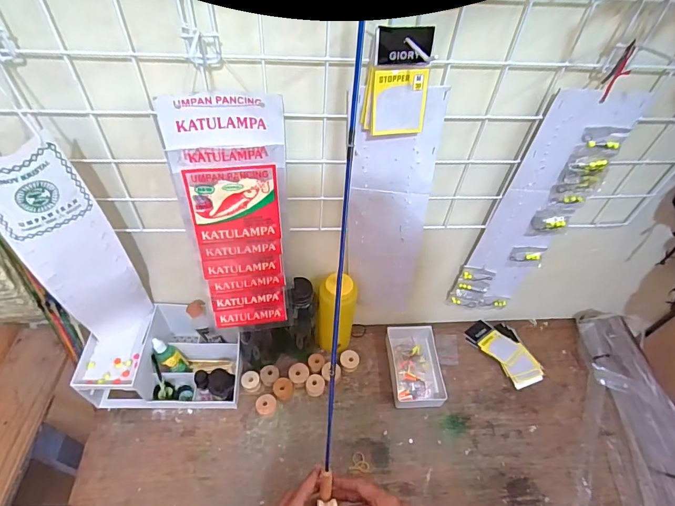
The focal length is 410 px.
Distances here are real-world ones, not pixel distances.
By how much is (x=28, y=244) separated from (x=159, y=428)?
36.7cm

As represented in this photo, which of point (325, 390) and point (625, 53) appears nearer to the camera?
point (625, 53)

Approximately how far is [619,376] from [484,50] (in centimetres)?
62.2

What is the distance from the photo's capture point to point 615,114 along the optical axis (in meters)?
0.429

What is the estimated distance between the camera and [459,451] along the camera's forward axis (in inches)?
25.74

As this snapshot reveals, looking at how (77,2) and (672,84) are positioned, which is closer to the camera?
(77,2)

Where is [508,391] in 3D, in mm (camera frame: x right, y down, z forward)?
(299, 243, 719)

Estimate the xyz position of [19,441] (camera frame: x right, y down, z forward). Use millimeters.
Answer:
(-434, 257, 561)

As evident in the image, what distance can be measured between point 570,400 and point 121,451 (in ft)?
2.424

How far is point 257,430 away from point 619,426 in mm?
592

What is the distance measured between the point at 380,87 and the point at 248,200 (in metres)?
0.190

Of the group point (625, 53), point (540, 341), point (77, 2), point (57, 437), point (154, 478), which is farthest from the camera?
point (540, 341)

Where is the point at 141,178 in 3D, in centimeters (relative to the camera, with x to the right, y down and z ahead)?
(-23.4, -8.9, 49.3)

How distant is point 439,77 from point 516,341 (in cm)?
53.5

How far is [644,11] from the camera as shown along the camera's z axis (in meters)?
0.367

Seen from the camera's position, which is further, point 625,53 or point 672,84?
point 672,84

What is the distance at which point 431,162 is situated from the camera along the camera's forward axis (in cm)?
46.2

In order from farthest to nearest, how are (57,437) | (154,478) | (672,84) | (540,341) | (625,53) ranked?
(540,341) > (57,437) > (154,478) > (672,84) > (625,53)

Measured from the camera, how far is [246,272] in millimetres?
542

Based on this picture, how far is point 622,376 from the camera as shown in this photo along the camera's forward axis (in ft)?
2.332

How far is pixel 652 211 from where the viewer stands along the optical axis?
590 millimetres

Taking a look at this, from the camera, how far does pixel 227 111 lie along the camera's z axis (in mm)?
407

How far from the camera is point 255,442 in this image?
65.2 centimetres
